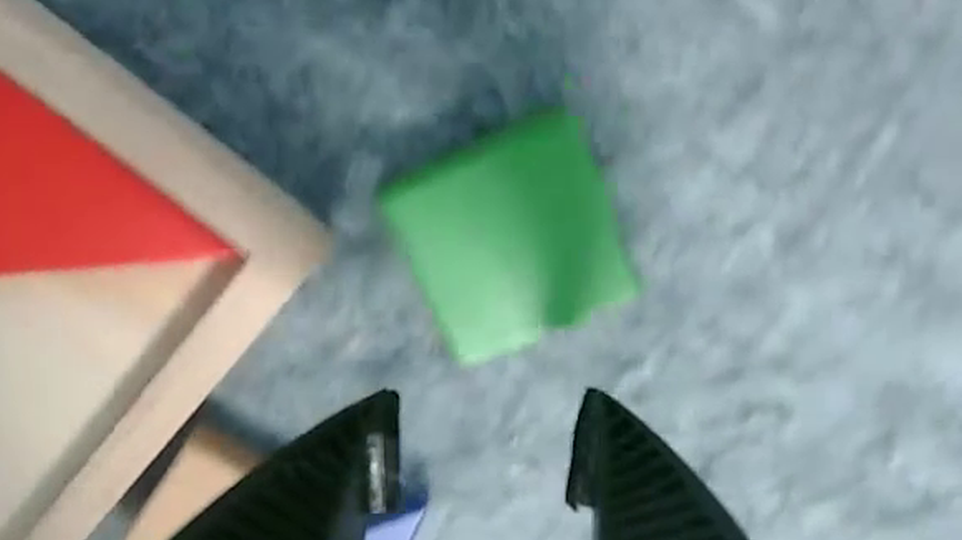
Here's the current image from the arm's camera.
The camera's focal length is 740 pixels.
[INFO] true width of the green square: 35mm.
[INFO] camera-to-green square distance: 125mm.
